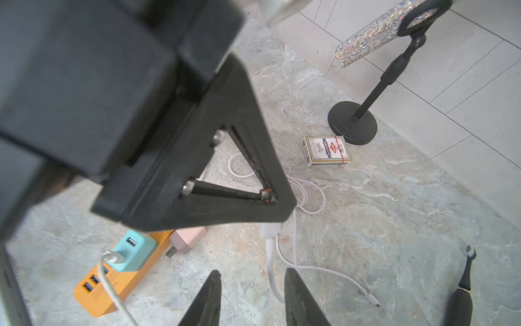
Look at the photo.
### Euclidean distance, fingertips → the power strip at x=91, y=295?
Approximately 25.3 centimeters.

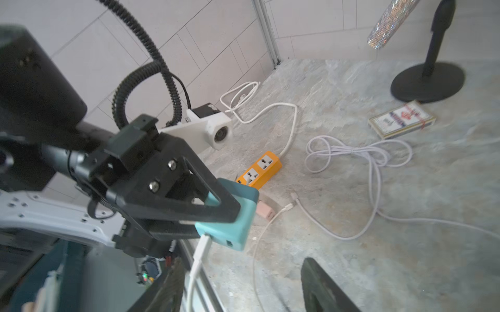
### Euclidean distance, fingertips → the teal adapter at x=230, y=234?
Approximately 3.0 centimeters.

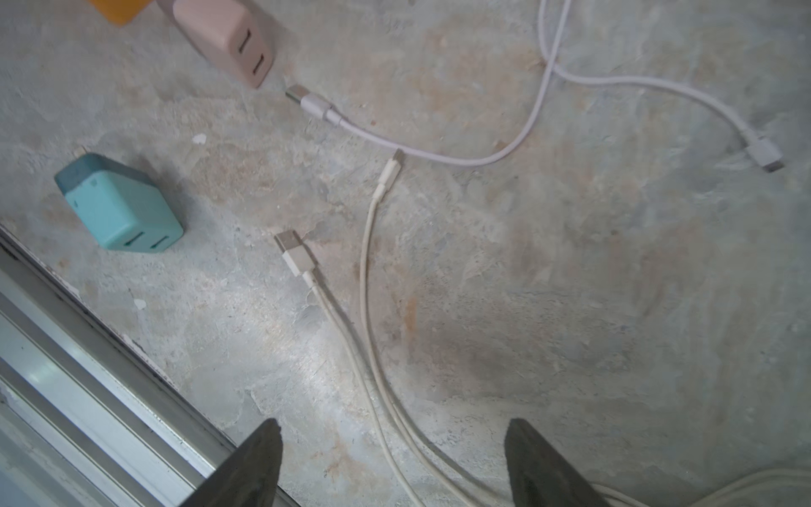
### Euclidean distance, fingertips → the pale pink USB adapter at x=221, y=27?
Approximately 21.0 centimeters.

